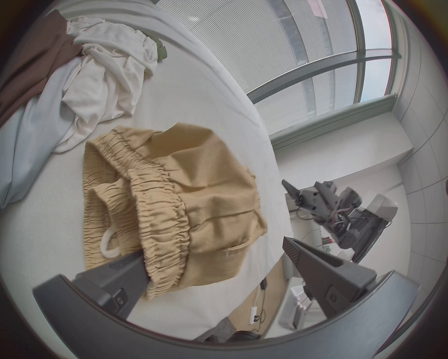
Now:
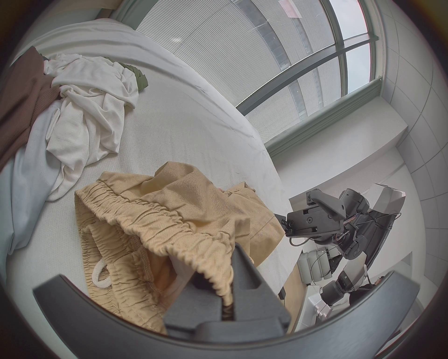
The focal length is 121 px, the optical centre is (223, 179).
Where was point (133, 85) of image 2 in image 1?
[153, 54]
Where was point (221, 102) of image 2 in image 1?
[233, 86]
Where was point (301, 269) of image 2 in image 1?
[284, 264]
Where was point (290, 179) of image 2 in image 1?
[288, 175]
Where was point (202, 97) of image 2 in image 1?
[216, 77]
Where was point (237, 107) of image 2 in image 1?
[248, 94]
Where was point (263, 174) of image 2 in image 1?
[264, 163]
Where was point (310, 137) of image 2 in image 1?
[314, 137]
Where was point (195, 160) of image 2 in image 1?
hidden
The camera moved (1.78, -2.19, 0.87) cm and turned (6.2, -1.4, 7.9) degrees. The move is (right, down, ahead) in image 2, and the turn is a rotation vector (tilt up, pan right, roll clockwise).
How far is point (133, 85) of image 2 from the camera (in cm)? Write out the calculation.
Same point in image 1: (153, 54)
Lens distortion: too large to triangulate
Depth ≈ 17.9 cm
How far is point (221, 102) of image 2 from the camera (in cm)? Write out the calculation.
Same point in image 1: (233, 86)
Lens distortion: too large to triangulate
Depth ≈ 79.4 cm
